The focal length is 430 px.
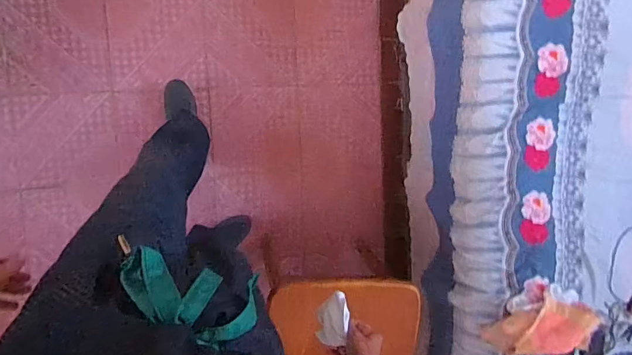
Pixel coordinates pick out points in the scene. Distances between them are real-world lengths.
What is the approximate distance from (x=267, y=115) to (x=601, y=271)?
109.8 cm

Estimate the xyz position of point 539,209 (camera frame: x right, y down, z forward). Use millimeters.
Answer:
(597, 85, 1171)

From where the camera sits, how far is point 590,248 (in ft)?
3.96

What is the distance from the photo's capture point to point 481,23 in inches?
43.66

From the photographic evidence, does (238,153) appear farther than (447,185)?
Yes

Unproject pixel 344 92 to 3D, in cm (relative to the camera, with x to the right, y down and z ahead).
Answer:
(10.0, -30.6, 153.4)

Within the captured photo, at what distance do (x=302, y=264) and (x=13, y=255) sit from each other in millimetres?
910

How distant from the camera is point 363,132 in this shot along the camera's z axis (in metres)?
1.57

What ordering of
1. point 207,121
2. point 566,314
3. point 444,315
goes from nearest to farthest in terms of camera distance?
point 566,314 < point 444,315 < point 207,121

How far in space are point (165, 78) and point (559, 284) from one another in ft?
4.30

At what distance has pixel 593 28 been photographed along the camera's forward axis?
1138 millimetres

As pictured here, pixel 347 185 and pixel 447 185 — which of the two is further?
pixel 347 185

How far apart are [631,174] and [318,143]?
940mm

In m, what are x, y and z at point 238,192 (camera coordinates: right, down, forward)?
(-0.267, 0.048, 1.480)

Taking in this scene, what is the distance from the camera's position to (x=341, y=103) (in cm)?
154.0

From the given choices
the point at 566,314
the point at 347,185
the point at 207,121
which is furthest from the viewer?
the point at 347,185

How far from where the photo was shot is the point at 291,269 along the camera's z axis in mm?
1572

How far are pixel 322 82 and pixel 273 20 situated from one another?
26.8 centimetres

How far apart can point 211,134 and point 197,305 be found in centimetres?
99.3

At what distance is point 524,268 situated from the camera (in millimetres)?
1169

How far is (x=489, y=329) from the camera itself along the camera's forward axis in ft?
3.90

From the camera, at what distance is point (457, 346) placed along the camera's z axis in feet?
4.10

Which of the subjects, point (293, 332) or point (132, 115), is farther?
point (132, 115)
